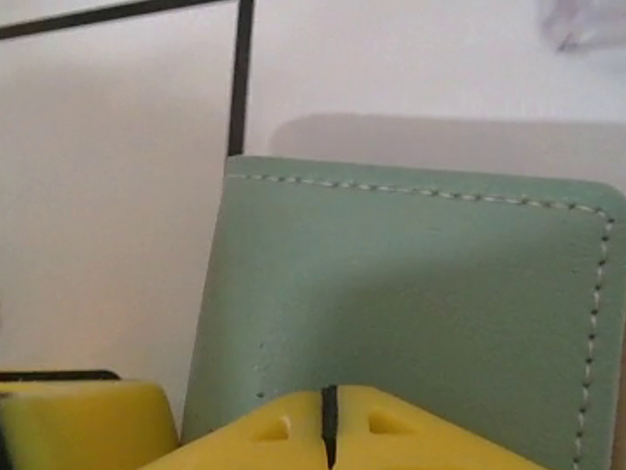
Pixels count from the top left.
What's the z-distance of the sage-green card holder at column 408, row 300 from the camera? The depth is 3.4 inches.
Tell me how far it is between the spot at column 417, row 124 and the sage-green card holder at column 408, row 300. 1.2 inches
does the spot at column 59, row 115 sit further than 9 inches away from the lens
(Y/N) N
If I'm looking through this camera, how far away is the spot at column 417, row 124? About 4.0 inches from the camera.
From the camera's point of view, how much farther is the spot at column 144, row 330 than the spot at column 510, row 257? 1.6 inches, approximately.
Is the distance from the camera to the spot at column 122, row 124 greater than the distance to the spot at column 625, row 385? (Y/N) Y
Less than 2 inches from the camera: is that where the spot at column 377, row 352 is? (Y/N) N
